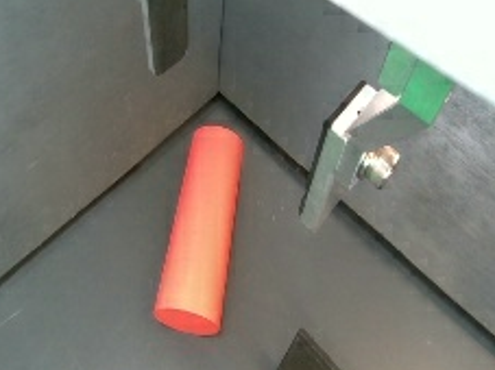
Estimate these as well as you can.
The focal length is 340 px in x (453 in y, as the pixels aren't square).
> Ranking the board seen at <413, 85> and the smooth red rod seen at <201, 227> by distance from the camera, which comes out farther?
The smooth red rod, it's more distant.
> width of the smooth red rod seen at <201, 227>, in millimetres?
I'd estimate 53 millimetres.
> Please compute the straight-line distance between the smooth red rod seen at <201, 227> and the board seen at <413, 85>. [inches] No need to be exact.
roughly 8 inches
